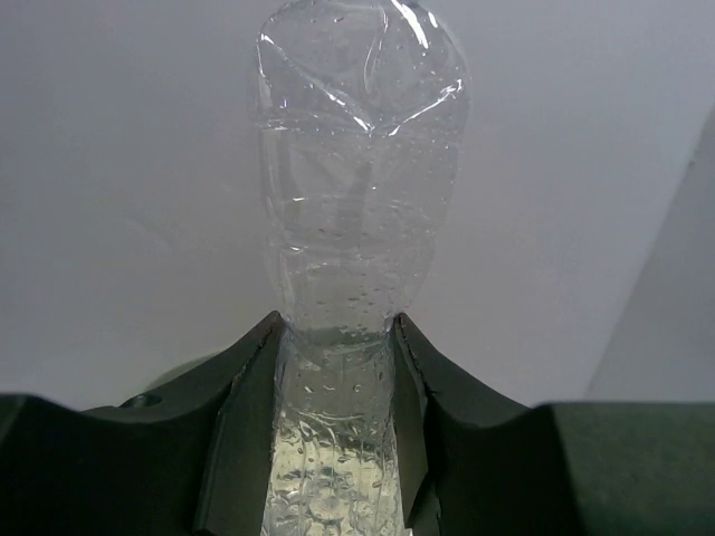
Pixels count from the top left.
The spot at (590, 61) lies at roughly 46.5cm from the camera.
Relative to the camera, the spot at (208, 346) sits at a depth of 57.8cm.
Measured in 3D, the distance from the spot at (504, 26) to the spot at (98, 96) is 42.6cm.
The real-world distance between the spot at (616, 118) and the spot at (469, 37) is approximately 19.5cm.
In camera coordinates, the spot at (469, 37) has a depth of 44.9cm.
